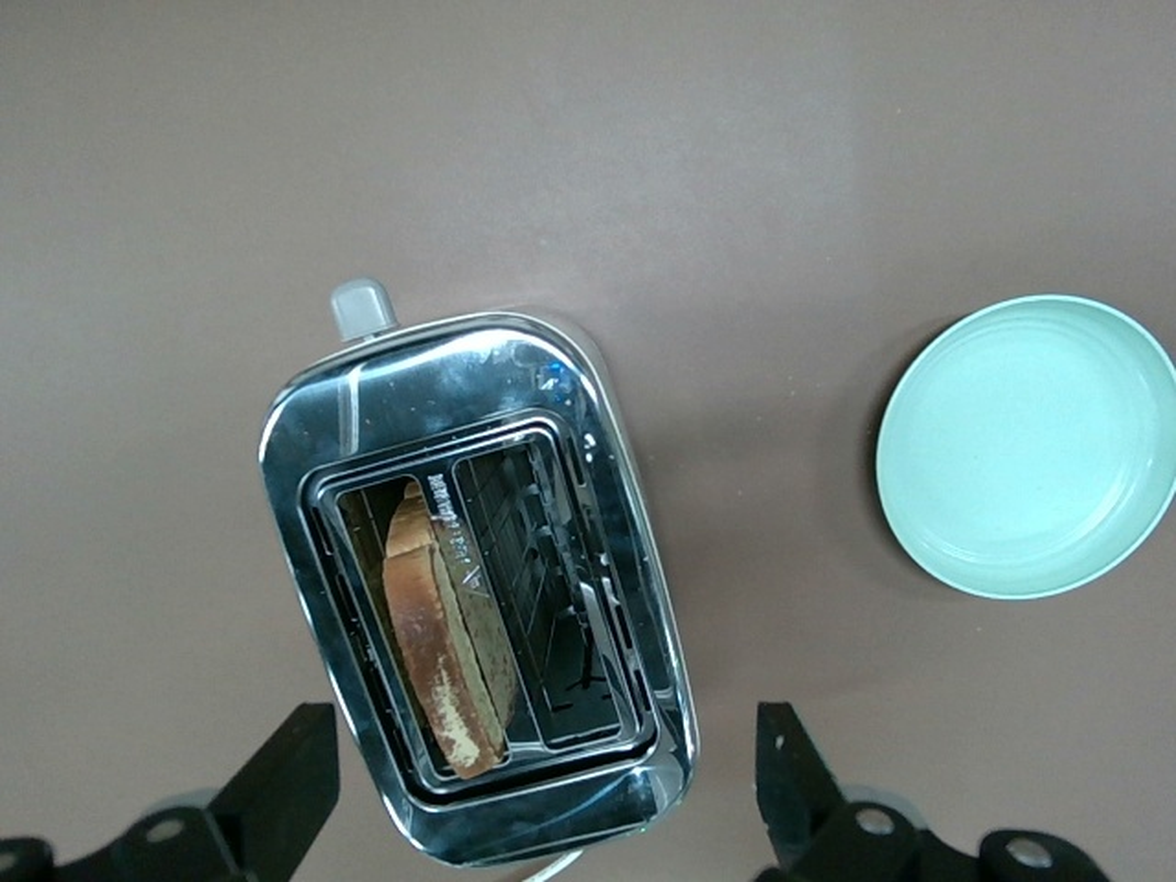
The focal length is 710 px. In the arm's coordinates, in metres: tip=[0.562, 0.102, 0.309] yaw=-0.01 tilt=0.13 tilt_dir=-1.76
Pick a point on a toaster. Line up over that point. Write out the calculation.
Toaster: at (607, 554)
Spot straight below the gripper: (577, 526)
Offset right in the image ≈ 0.012 m
Offset up in the image ≈ -0.012 m
Image right, in the arm's axes = (cos(yaw), sin(yaw)) = (cos(-0.01), sin(-0.01)) = (1.000, -0.010)
Image up, in the arm's axes = (-sin(yaw), cos(yaw)) = (0.010, 1.000)
Move = offset right × image right + offset up × image up = 0.012 × (1.000, -0.010) + (-0.012) × (0.010, 1.000) = (0.012, -0.012) m
Goal = tip + move = (0.562, 0.102) + (0.012, -0.012) = (0.574, 0.090) m
Length of the move = √(0.012² + (-0.012)²) = 0.017 m
Lined up to begin with (within 0.02 m)? 0.017 < 0.02, so yes
